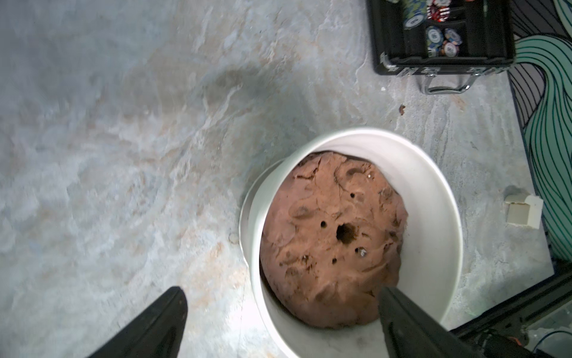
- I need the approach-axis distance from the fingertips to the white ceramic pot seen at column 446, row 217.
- approximately 9.9 centimeters
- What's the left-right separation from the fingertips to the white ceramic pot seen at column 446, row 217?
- 16.1 centimeters right
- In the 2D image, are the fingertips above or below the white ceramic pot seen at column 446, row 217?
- below
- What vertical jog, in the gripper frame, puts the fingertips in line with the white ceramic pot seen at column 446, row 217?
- 3.1 centimeters down
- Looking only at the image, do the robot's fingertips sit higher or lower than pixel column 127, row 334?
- higher
